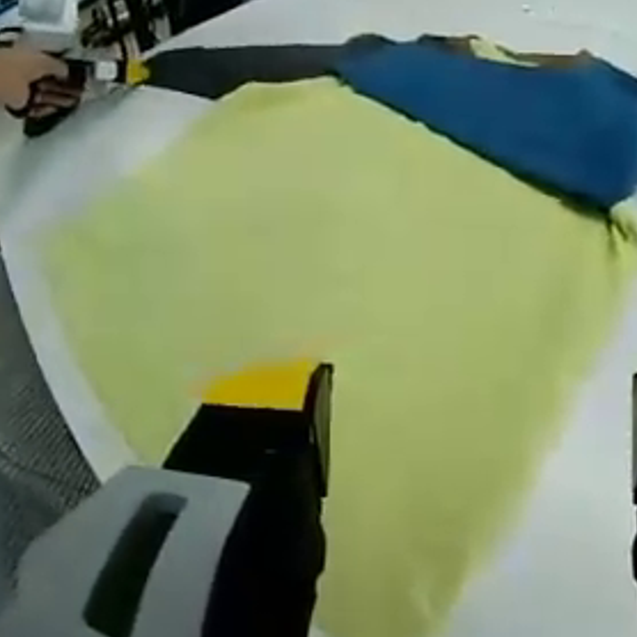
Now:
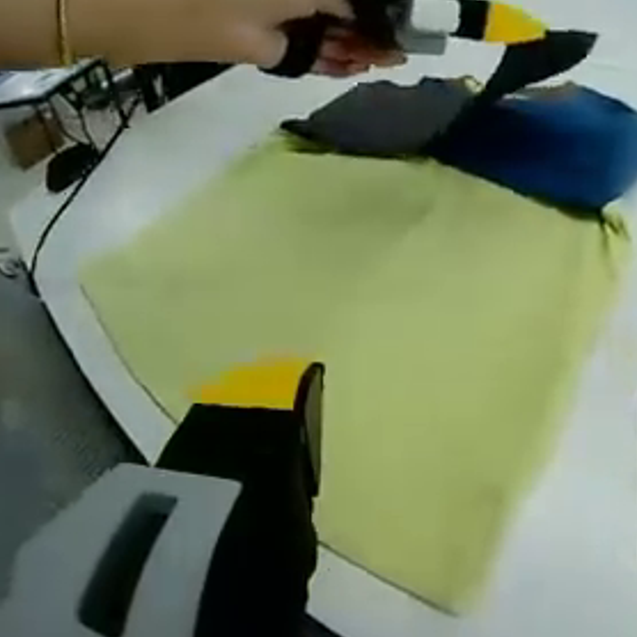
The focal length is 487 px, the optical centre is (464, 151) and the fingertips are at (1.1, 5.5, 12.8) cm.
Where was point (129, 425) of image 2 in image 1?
[63, 400]
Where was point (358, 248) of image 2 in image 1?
[346, 225]
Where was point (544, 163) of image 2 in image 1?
[551, 146]
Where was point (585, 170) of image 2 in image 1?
[596, 158]
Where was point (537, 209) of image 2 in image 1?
[541, 198]
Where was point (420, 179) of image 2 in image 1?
[417, 151]
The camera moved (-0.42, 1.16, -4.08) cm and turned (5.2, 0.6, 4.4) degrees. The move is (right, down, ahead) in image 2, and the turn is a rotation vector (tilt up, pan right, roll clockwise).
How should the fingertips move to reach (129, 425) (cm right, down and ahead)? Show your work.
In image 1: (63, 400)
Lens distortion: too large to triangulate
Depth ≈ 19.3 cm
Right of the camera ≈ -18.9 cm
Down from the camera ≈ 15.5 cm
From the fingertips = (right, down, depth) - fingertips = (-18.9, 15.5, 19.3) - (1.1, 5.5, 12.8) = (-20.0, 10.0, 6.5) cm
Between the fingers? no
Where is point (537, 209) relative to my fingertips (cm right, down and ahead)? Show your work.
In image 1: (541, 198)
Lens distortion: small
Without the rotation = (541, 198) rotated by (-5.2, -0.6, -4.4) degrees = (542, 237)
Parallax in y = 237 - 209 = 28 px
Pixels from centre = 237 - 151 = 86 px
Depth = (focal length * move down - pixels from centre * move ahead) / parallax = (487 * 1.16 - 86 * (-4.08)) / 28 = (564.92 - (-350.88)) / 28 = 915.8 / 28 = 32.7 cm
Right of the camera = (x - centre x) * depth / focal length = (537 - 464) * 32.7 / 487 = 4.9 cm
Down from the camera = (y - centre y) * depth / focal length = (209 - 151) * 32.7 / 487 = 3.9 cm
From the fingertips = (right, down, depth) - fingertips = (4.9, 3.9, 32.7) - (1.1, 5.5, 12.8) = (3.8, -1.6, 19.9) cm
Between the fingers? no
